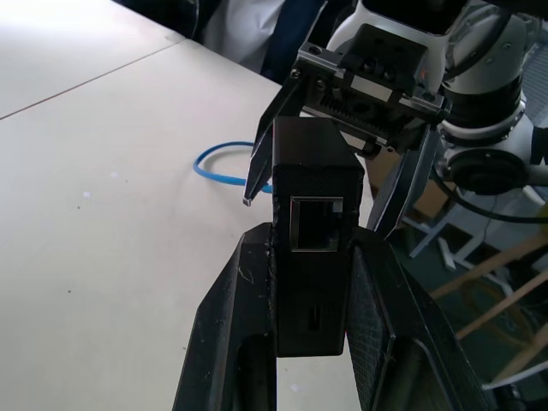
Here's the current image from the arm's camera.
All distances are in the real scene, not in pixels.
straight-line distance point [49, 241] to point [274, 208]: 20.5 cm.
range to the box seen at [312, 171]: 7.8 cm.
